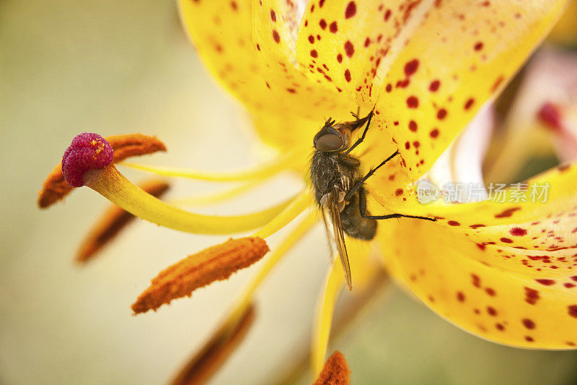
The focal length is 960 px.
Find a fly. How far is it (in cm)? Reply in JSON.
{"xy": [345, 185], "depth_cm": 5.7}
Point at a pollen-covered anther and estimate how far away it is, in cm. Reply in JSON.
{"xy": [200, 271], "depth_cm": 5.5}
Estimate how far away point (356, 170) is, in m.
0.059
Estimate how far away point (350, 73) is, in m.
0.054
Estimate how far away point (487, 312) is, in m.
0.061
